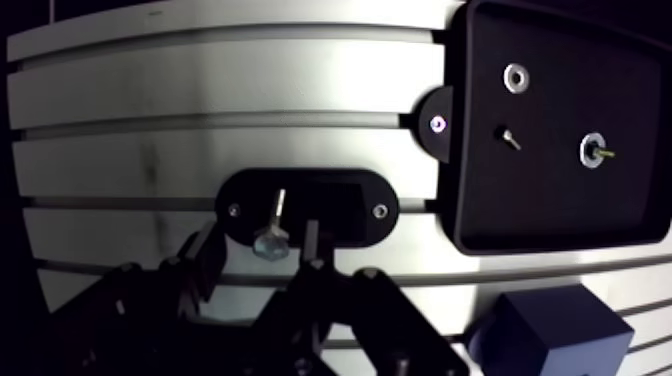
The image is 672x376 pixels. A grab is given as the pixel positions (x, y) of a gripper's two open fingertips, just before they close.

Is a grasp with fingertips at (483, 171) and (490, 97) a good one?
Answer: No

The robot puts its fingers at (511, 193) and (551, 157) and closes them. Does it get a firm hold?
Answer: No

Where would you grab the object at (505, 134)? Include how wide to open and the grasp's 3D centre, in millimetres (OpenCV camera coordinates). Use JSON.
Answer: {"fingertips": [[487, 153], [521, 124]], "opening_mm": 29, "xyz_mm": [102, -35, 209]}

